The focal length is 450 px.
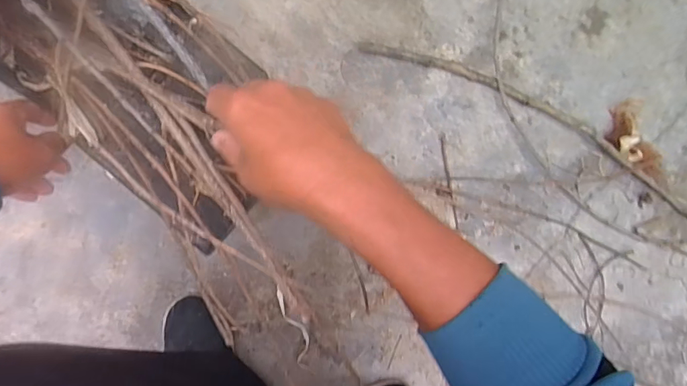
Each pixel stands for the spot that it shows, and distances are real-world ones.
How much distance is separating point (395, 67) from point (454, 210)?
281 millimetres

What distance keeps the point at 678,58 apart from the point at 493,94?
0.376 metres

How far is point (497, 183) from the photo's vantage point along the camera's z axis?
83.7 cm

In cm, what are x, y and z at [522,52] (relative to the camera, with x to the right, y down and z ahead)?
(33.0, -25.8, 83.6)

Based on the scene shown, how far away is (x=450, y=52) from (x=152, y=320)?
699 mm

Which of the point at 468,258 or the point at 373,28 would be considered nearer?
the point at 468,258

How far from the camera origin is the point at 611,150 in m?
0.830

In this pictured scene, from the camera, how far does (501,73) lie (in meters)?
0.820

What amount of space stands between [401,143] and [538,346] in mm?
587

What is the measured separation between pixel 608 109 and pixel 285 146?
0.789 meters

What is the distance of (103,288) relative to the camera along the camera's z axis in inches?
29.56

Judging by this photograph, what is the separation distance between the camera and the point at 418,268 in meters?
0.263

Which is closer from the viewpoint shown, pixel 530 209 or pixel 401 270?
pixel 401 270

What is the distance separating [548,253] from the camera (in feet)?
2.785

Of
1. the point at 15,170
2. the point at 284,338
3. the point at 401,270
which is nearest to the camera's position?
the point at 401,270

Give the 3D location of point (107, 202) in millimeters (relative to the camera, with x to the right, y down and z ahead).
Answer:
(-386, 16, 749)

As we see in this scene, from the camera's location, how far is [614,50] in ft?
2.801

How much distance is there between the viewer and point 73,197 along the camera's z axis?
0.745m

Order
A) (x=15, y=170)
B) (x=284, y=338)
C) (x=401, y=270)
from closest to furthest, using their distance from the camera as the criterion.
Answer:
(x=401, y=270), (x=15, y=170), (x=284, y=338)

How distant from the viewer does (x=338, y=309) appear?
2.616ft

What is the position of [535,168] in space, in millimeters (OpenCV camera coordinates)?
(356, -44, 832)

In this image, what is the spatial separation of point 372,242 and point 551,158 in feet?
2.245

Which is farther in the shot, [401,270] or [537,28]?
[537,28]
